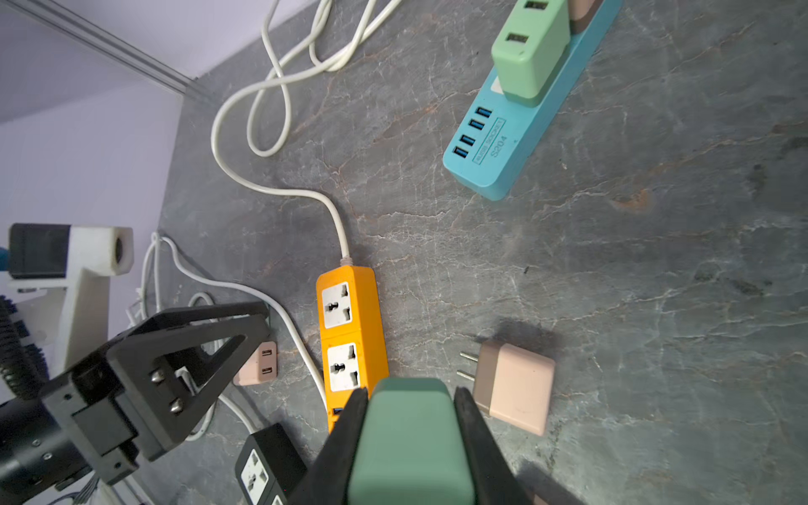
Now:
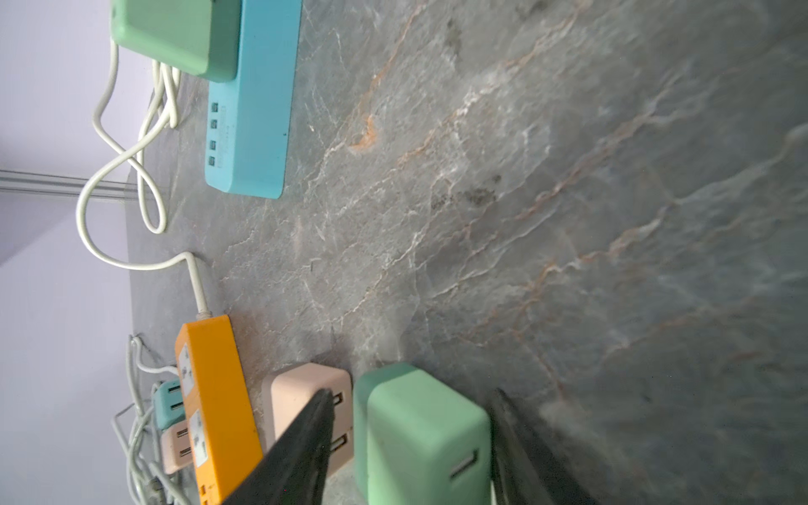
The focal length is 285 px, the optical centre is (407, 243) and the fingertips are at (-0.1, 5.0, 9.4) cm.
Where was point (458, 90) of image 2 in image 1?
[750, 213]
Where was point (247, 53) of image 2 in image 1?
[552, 92]
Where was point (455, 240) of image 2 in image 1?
[712, 307]
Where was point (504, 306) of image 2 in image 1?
[746, 362]
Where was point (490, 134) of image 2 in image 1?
[771, 254]
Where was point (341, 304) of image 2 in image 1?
[558, 310]
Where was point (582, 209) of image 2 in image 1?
out of view
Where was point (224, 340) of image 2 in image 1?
[373, 290]
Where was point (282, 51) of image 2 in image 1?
[561, 97]
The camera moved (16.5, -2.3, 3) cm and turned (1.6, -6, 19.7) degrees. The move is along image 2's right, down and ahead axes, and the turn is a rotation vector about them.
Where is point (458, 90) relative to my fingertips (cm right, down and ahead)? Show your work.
Match in image 1: (750, 213)
Lens distortion: small
Corrected for the turn = (750, 213) rotated by (-1.6, 6, -19.7) degrees = (795, 83)
Shift in x = 795 - 458 = 337 px
Pixels from centre = 795 - 407 = 388 px
Depth = (focal length × move right - pixels from centre × move ahead) / shift = (285 × 16.5 - 388 × 3) / 337 = (4702.5 - 1164) / 337 = 3538.5 / 337 = 10.5 cm
Right of the camera ≈ 1.9 cm
Down from the camera ≈ -5.3 cm
From the fingertips = (right, down, depth) - fingertips = (1.9, -5.3, 10.5) - (-0.1, 5.0, 9.4) = (2.0, -10.3, 1.1) cm
Between the fingers? no
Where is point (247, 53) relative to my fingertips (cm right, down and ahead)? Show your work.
Match in image 1: (552, 92)
Lens distortion: small
Corrected for the turn = (552, 92) rotated by (-1.6, 6, -19.7) degrees = (526, 48)
Shift in x = 526 - 247 = 279 px
Pixels from centre = 526 - 407 = 119 px
Depth = (focal length × move right - pixels from centre × move ahead) / shift = (285 × 16.5 - 119 × 3) / 279 = (4702.5 - 357) / 279 = 4345.5 / 279 = 15.6 cm
Right of the camera ≈ -8.8 cm
Down from the camera ≈ -9.8 cm
From the fingertips = (right, down, depth) - fingertips = (-8.8, -9.8, 15.6) - (-0.1, 5.0, 9.4) = (-8.7, -14.8, 6.2) cm
Between the fingers? no
